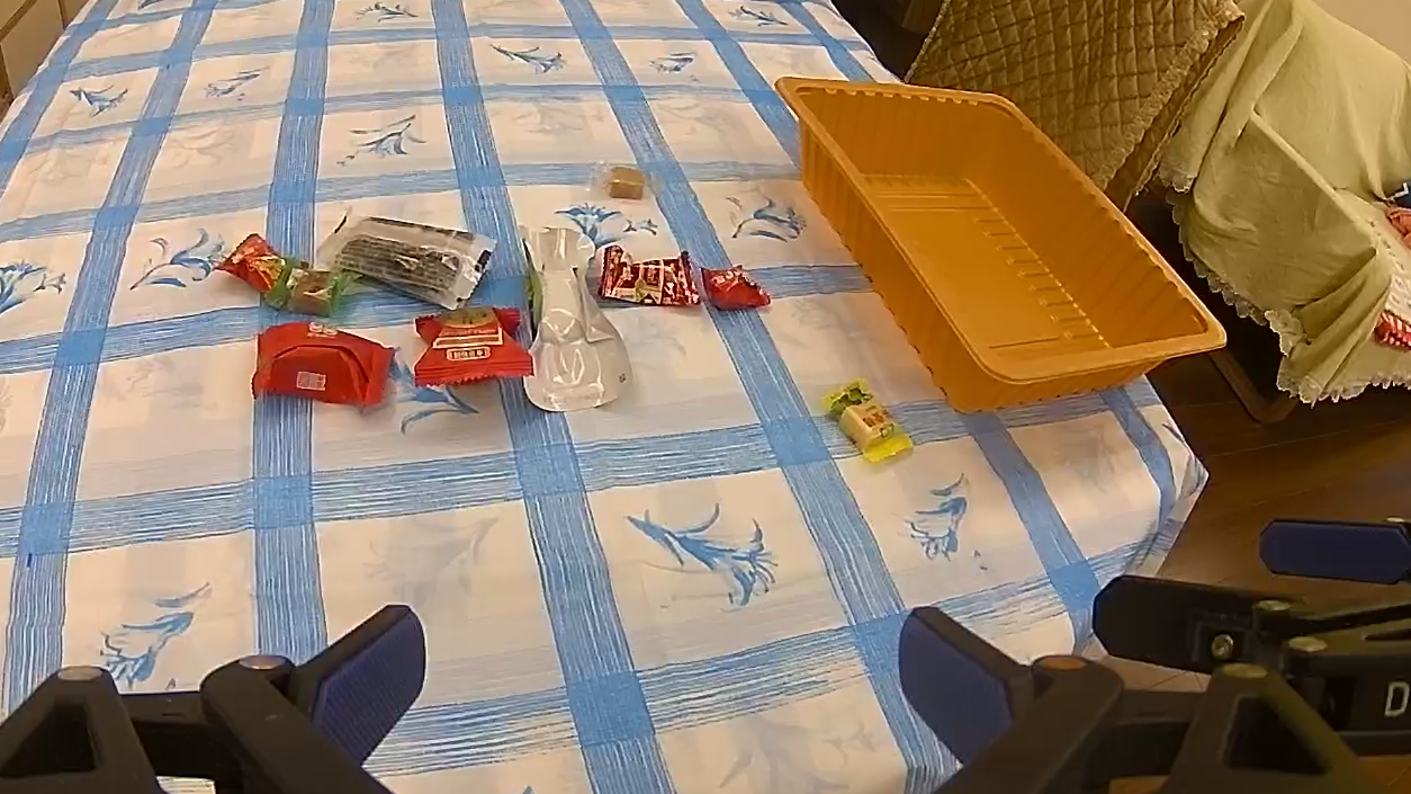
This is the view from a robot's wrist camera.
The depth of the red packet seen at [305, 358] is 14.1 in.
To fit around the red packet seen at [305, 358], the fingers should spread 1.3 in.
